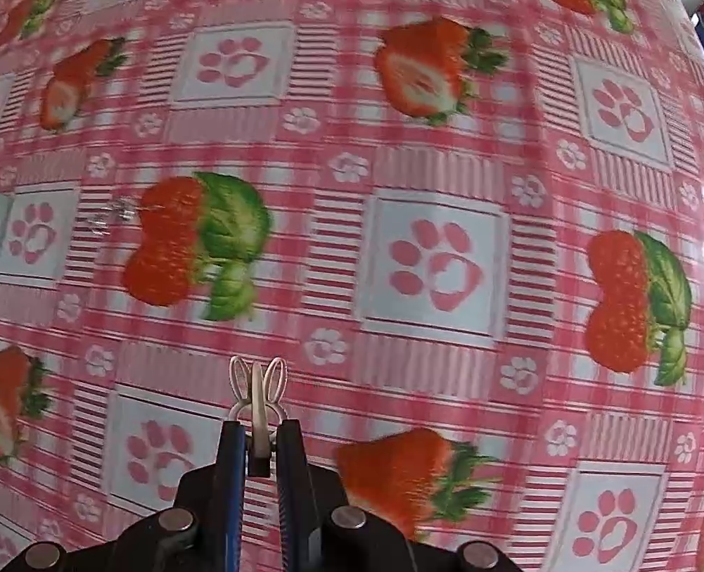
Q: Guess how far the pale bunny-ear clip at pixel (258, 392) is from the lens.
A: 0.121 m
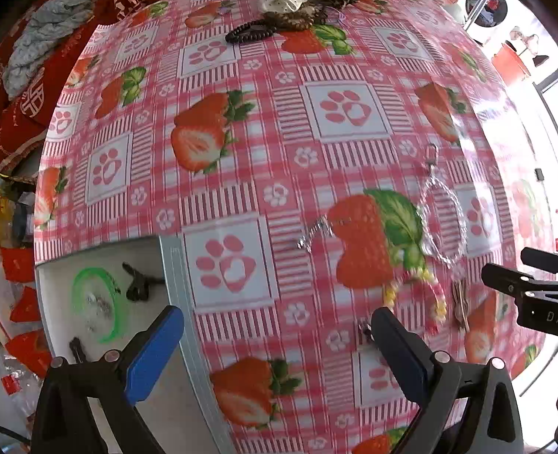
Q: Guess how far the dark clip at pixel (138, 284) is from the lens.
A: 0.157 m
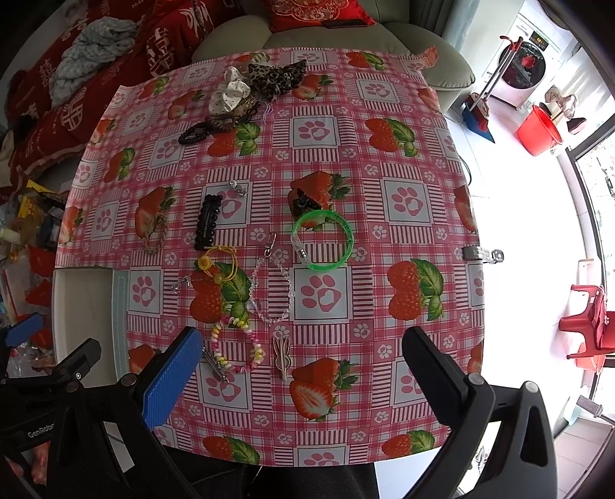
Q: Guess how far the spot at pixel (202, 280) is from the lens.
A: 0.293 m
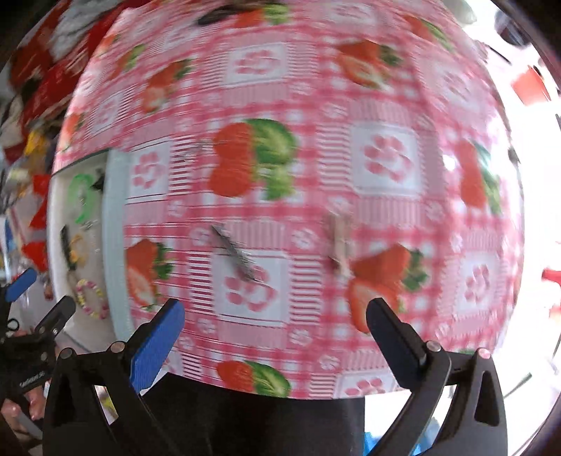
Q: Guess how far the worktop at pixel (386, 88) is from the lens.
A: 0.161 m
